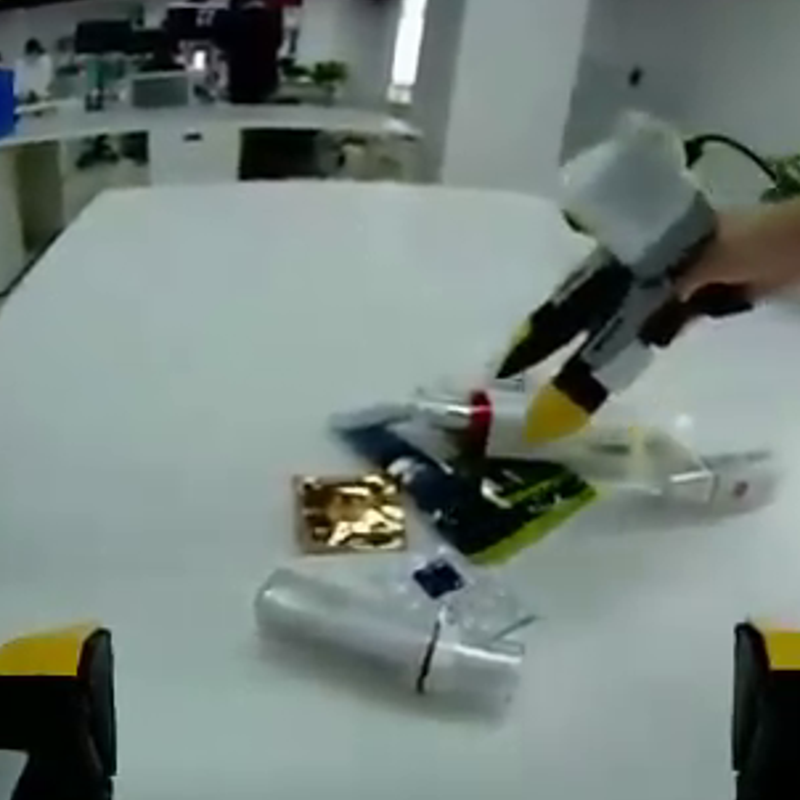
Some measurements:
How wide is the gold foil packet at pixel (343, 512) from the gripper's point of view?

2.4 inches

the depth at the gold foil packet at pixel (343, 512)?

12.7 inches

